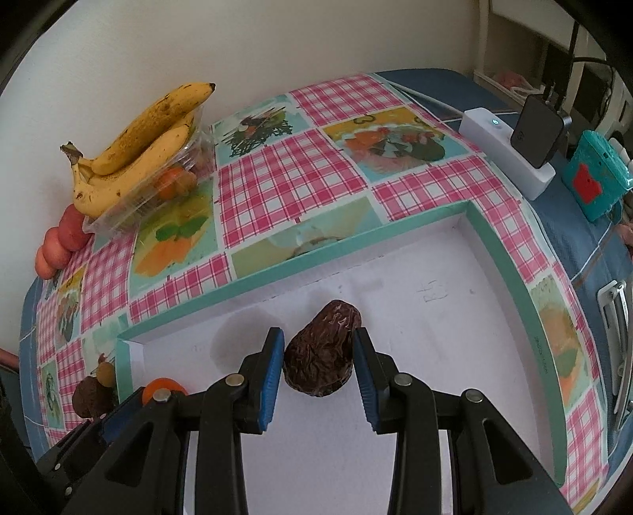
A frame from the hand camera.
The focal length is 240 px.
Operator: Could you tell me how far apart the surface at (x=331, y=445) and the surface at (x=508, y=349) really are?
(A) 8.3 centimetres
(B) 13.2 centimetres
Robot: (B)
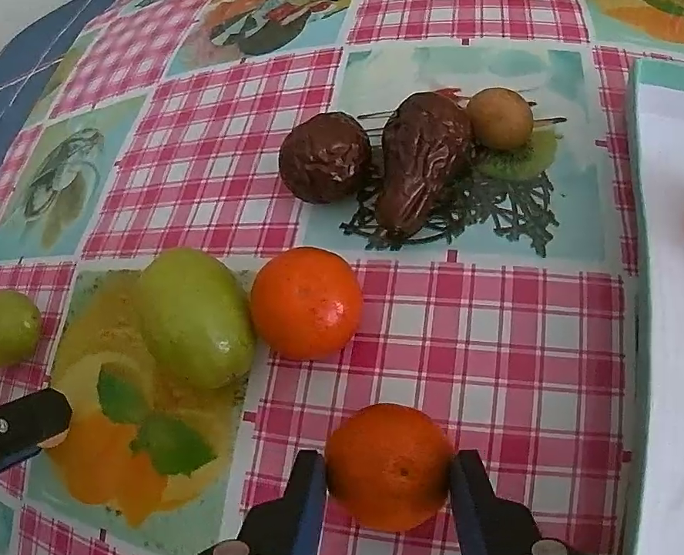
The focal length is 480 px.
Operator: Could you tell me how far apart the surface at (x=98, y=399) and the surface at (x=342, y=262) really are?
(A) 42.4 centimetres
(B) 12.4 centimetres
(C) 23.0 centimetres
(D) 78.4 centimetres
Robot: (B)
